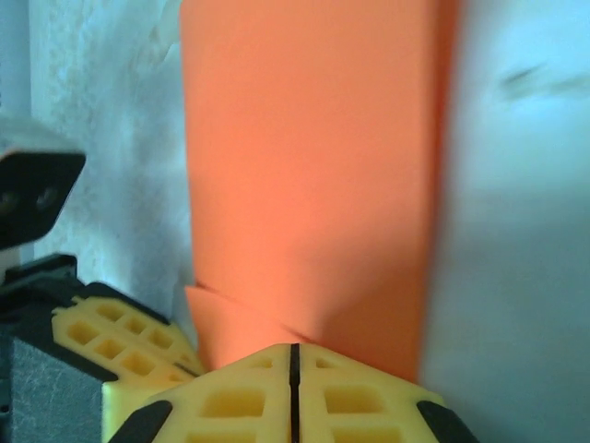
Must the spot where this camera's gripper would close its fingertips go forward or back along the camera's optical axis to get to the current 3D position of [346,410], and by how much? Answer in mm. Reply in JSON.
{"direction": "back", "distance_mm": 22}

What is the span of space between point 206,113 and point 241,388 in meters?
0.101

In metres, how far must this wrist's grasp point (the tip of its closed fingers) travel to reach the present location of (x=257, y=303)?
0.028

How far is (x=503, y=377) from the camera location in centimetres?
6.4

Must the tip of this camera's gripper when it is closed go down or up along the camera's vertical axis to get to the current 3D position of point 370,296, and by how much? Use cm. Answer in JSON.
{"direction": "up", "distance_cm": 1.9}

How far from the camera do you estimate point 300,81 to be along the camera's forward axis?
0.096 meters

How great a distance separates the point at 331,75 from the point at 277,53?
0.079ft

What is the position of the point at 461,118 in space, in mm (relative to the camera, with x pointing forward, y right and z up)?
(69, 32, 20)

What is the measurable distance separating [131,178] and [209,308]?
0.363 ft

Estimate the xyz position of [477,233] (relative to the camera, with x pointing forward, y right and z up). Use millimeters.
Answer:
(67, 34, -2)

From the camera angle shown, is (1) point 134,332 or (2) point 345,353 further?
(1) point 134,332

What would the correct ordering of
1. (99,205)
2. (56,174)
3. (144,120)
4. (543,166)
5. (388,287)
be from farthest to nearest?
(99,205), (144,120), (56,174), (388,287), (543,166)

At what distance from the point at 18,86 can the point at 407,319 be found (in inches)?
28.08

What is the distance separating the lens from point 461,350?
0.070 meters

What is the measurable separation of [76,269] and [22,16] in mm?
600

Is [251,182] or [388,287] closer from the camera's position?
[388,287]

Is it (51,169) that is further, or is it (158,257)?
(158,257)

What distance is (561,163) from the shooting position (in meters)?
0.057

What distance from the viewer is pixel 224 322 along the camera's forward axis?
5.22 inches

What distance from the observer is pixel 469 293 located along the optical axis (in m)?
0.068

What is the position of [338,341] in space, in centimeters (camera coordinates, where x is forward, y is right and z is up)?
(9.0, 1.1, -2.9)

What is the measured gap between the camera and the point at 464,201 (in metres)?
0.069

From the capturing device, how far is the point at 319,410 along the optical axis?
0.061 meters

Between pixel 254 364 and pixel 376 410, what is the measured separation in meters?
0.027

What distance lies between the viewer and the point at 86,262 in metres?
0.301

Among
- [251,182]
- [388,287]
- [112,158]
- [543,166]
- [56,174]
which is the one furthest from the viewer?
[112,158]

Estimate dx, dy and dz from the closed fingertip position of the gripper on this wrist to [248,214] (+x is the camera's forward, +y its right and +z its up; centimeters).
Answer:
(2.4, -1.6, 3.9)
